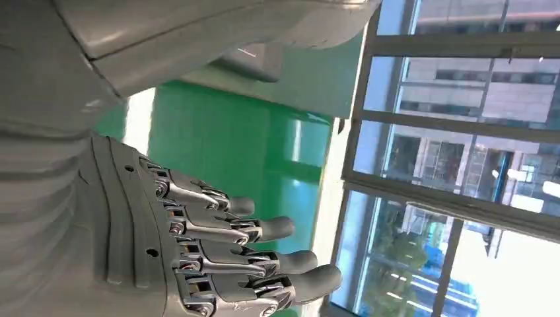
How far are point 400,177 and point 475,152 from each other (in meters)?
0.595

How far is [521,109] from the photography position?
6.667 ft

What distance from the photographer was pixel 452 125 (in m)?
2.277

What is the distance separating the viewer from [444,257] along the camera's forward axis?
2315 millimetres

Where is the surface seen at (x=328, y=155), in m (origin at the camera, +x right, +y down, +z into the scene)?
(0.130, -0.013, 0.787)

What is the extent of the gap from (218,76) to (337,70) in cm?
33.8

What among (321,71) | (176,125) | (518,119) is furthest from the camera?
(518,119)

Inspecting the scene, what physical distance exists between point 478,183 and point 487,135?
373 millimetres

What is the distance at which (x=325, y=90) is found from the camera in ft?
1.895

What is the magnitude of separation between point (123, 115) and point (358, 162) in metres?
2.560

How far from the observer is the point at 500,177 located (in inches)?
82.80

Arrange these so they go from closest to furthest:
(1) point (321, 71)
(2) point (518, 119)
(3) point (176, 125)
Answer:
(3) point (176, 125)
(1) point (321, 71)
(2) point (518, 119)

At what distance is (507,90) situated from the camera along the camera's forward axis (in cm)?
207.9

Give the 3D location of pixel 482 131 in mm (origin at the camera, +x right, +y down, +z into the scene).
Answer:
(1540, -219, 2164)

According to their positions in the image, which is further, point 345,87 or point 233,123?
point 345,87

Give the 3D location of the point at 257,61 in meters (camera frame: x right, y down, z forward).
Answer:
(-0.028, -0.117, 0.340)

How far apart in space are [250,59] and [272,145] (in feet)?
0.746

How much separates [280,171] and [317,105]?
0.497 ft

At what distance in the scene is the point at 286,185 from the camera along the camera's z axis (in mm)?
625

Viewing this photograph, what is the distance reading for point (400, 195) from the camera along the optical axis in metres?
2.479

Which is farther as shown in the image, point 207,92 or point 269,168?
point 269,168

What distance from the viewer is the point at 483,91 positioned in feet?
7.109

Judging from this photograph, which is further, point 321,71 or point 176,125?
point 321,71
